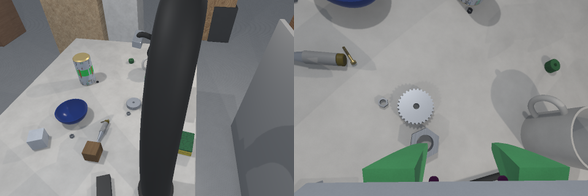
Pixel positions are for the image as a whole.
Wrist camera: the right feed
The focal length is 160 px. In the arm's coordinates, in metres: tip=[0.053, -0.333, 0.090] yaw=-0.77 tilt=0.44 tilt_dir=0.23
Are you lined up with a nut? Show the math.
Nut: at (433, 143)
Going straight down, the gripper lands at: (437, 139)
Gap right in the picture ≈ -0.005 m
Gap up in the picture ≈ -0.005 m
Picture right, in the arm's axes = (cos(yaw), sin(yaw)) = (cos(-0.77), sin(-0.77)) = (0.718, -0.696)
Picture up, in the arm's axes = (-sin(yaw), cos(yaw)) = (0.696, 0.718)
Move = gap right · picture right + gap up · picture up = -0.005 · (0.718, -0.696) + (-0.005) · (0.696, 0.718) = (-0.007, 0.000) m
Target = tip + move = (0.053, -0.333) + (-0.007, 0.000) = (0.046, -0.333) m
Length of the move = √((-0.007)² + 0.000²) = 0.007 m
Lined up (within 0.02 m)? 0.007 < 0.02, so yes
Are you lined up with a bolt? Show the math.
Bolt: at (349, 56)
Going straight down, the gripper lands at: (437, 139)
Gap right in the picture ≈ -0.129 m
Gap up in the picture ≈ 0.120 m
Picture right, in the arm's axes = (cos(yaw), sin(yaw)) = (cos(-0.77), sin(-0.77)) = (0.718, -0.696)
Picture up, in the arm's axes = (-sin(yaw), cos(yaw)) = (0.696, 0.718)
Move = gap right · picture right + gap up · picture up = -0.129 · (0.718, -0.696) + 0.120 · (0.696, 0.718) = (-0.009, 0.176) m
Target = tip + move = (0.053, -0.333) + (-0.009, 0.176) = (0.044, -0.157) m
Length of the move = √((-0.009)² + 0.176²) = 0.176 m
Lined up (within 0.02 m)? 0.176 ≥ 0.02, so no
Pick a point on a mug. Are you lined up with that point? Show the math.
Mug: at (558, 134)
Going straight down, the gripper lands at: (437, 139)
Gap right in the picture ≈ 0.158 m
Gap up in the picture ≈ 0.007 m
Picture right, in the arm's axes = (cos(yaw), sin(yaw)) = (cos(-0.77), sin(-0.77)) = (0.718, -0.696)
Picture up, in the arm's axes = (-sin(yaw), cos(yaw)) = (0.696, 0.718)
Move = gap right · picture right + gap up · picture up = 0.158 · (0.718, -0.696) + 0.007 · (0.696, 0.718) = (0.118, -0.105) m
Target = tip + move = (0.053, -0.333) + (0.118, -0.105) = (0.171, -0.438) m
Length of the move = √(0.118² + (-0.105)²) = 0.158 m
Lined up (within 0.02 m)? 0.158 ≥ 0.02, so no
